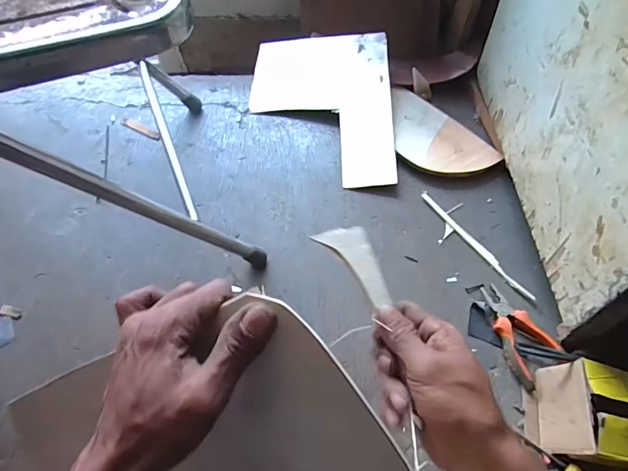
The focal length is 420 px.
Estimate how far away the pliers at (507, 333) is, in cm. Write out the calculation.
Edges: (482, 285), (553, 353)
Actual size across the line of sight ≈ 15.3 cm
Size in the image = √((553 − 482)² + (353 − 285)²) = 98 px
Distance from the camera = focal length × actual size / size in the image = 420 × 15.3 / 98 = 65.6 cm
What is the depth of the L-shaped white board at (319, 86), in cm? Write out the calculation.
Edges: (350, 34), (350, 189)
Actual size across the line of sight ≈ 33.1 cm
Size in the image = 189 − 34 = 155 px
Distance from the camera = focal length × actual size / size in the image = 420 × 33.1 / 155 = 89.7 cm
